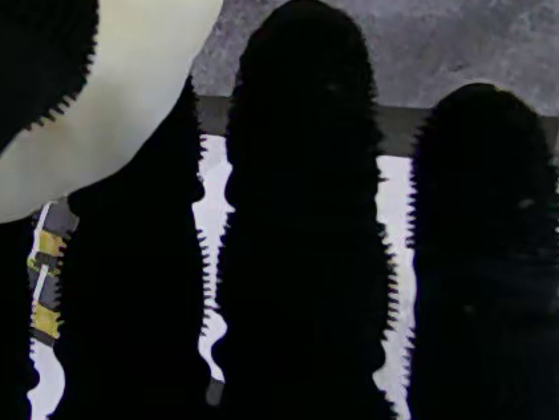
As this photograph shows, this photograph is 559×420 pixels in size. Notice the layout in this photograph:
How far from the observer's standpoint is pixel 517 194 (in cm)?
11.1

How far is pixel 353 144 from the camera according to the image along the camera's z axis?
113 millimetres

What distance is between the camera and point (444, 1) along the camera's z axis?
35.3 centimetres

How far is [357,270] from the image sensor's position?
11.3cm

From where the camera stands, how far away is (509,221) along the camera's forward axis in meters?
0.111
